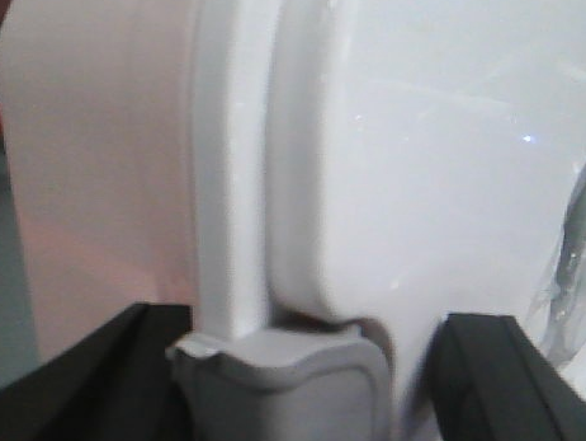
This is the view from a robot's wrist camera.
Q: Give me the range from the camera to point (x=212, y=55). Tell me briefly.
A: 8.1 cm.
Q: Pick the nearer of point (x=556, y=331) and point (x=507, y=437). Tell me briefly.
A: Point (x=507, y=437), by the look of it.
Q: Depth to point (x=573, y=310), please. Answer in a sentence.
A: It's roughly 17.4 cm from the lens.
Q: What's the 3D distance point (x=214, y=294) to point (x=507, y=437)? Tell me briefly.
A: Estimated: 4.4 cm.
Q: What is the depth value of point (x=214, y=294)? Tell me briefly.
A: 9.2 cm.
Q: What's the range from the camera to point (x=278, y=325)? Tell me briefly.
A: 9.4 cm.
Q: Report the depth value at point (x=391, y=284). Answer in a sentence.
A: Point (x=391, y=284) sits about 9.9 cm away.
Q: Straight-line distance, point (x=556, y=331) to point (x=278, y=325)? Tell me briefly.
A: Around 11.2 cm, point to point.
